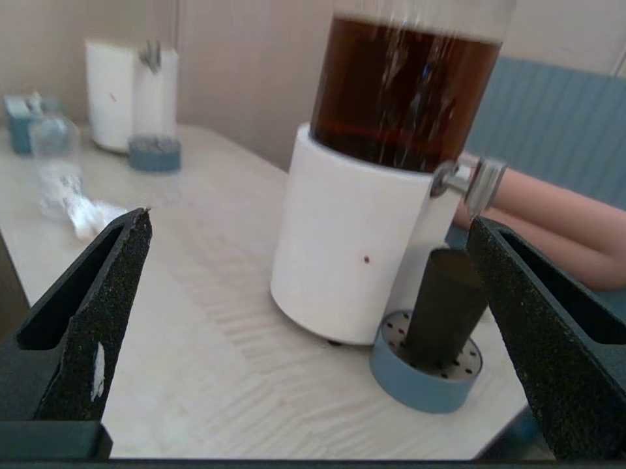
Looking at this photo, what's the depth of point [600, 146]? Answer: 114.4 cm.
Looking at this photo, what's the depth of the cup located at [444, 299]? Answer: 44.8 cm.
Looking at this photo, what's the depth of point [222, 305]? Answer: 56.9 cm.
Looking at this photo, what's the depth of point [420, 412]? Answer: 48.5 cm.
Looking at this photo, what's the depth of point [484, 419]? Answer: 50.3 cm.
